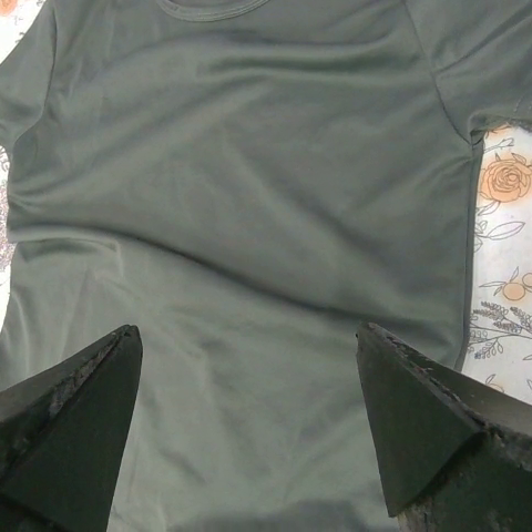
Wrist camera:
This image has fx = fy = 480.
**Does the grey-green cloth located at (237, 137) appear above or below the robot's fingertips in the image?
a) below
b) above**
b

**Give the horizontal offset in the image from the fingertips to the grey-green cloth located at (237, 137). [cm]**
Left 1.0 cm

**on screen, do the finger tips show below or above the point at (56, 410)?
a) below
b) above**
b

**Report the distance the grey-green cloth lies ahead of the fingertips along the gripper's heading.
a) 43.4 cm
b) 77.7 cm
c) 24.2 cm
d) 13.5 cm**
c

